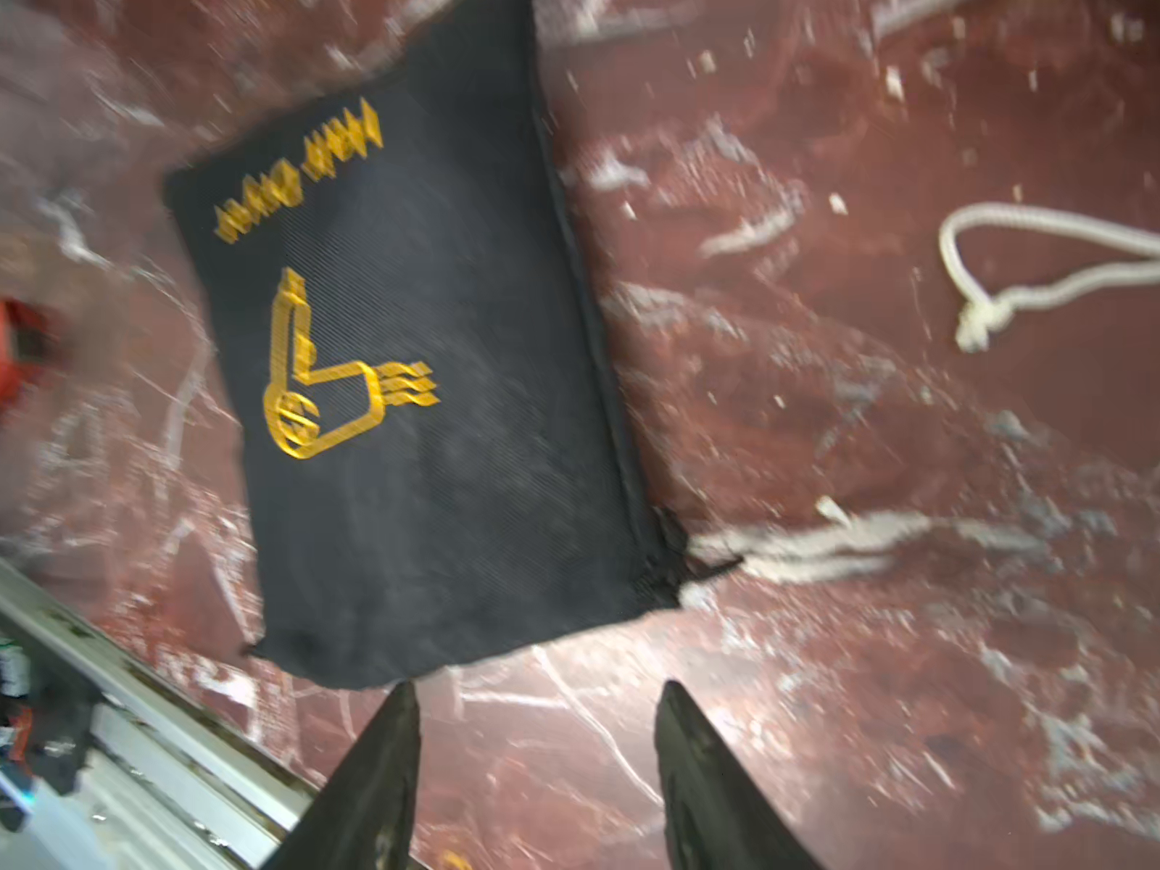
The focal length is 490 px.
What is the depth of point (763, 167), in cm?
18.5
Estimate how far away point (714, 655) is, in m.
0.185
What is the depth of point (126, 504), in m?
0.338
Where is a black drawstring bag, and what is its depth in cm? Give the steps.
Location: (457, 527)
Edge pixels: (330, 96), (485, 656)
Span in pixels = √((485 − 330)² + (656 − 96)²) = 581 px
Physical span ≈ 20.2 cm
Distance from the camera = focal length × physical span / span in pixels = 490 × 20.2 / 581 = 17.0 cm
